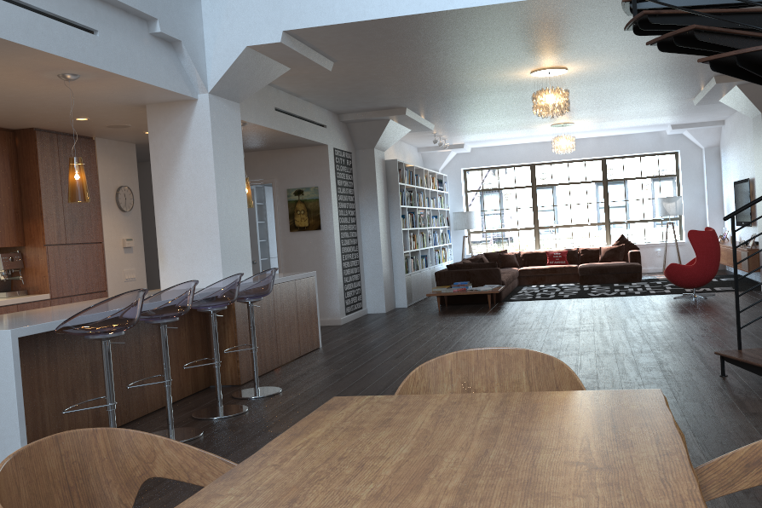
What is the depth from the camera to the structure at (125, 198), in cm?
874.3
